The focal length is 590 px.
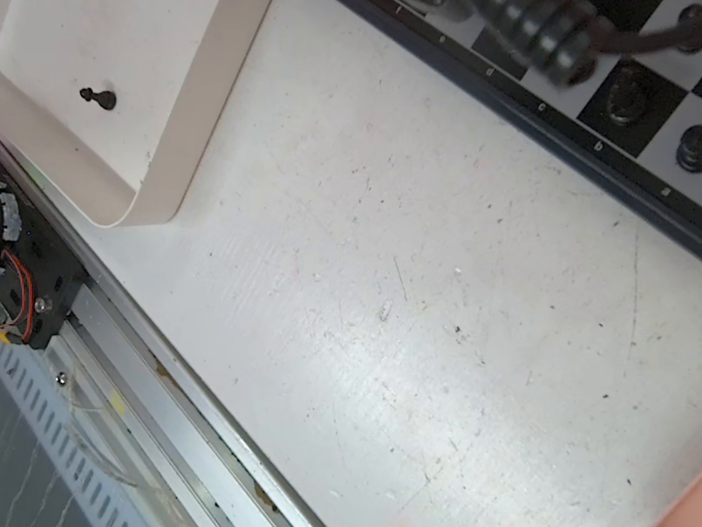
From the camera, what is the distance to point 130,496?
14.41 inches

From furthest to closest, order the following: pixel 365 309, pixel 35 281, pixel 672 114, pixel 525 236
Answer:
1. pixel 35 281
2. pixel 365 309
3. pixel 525 236
4. pixel 672 114

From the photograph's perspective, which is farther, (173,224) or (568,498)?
(173,224)

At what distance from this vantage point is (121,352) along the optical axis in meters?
0.380

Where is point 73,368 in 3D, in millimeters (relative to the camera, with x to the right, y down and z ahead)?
(-192, 68, 398)

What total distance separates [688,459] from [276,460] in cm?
19.5

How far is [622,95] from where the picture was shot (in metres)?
0.221

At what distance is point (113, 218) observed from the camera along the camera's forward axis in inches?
13.90

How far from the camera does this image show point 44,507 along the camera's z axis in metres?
0.405

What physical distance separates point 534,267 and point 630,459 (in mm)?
81

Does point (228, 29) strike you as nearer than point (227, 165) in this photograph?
Yes

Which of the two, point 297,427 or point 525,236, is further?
point 297,427

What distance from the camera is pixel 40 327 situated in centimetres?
41.0

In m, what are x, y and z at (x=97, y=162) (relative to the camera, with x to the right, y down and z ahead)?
(-0.176, -0.065, 0.401)

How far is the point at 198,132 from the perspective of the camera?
1.129ft

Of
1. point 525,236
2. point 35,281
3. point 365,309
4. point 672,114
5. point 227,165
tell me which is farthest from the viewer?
point 35,281

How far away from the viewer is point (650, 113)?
0.724 feet

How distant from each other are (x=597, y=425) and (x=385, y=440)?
0.098 meters

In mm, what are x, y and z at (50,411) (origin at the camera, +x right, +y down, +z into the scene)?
(-216, 99, 411)

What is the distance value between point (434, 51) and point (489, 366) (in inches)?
5.26

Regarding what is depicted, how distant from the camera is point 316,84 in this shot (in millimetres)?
320

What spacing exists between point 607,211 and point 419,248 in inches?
3.29

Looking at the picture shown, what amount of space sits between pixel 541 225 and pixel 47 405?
0.356m
